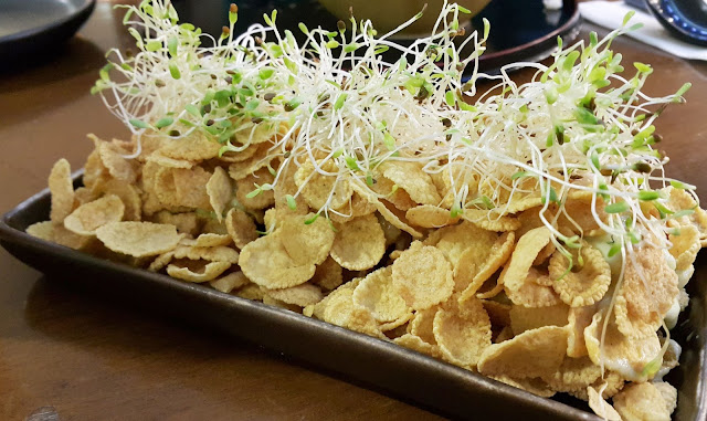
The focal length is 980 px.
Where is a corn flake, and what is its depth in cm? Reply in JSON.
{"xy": [526, 354], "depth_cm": 25.8}
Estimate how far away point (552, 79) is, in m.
0.281
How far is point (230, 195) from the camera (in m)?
0.322
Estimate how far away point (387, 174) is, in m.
0.291
